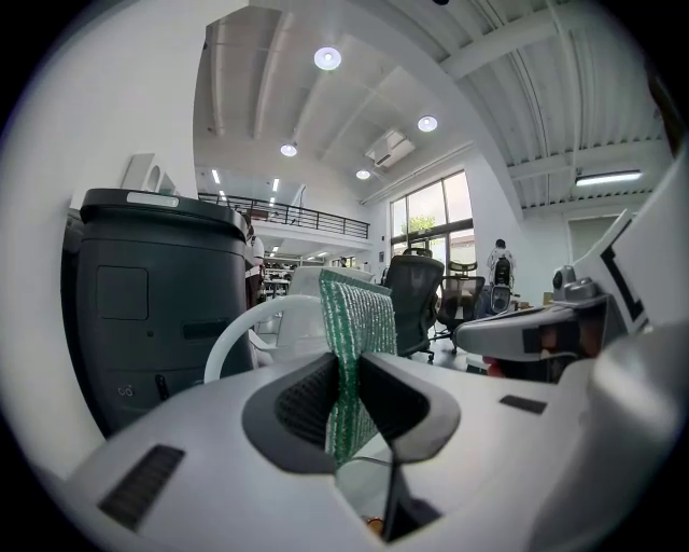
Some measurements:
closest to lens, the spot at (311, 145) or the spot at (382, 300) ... spot at (382, 300)
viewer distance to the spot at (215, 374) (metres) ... 0.12
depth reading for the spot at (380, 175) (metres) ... 5.45
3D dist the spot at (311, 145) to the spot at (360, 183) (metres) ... 2.58
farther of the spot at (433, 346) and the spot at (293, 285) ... spot at (433, 346)
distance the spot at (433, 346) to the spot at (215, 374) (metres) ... 2.40
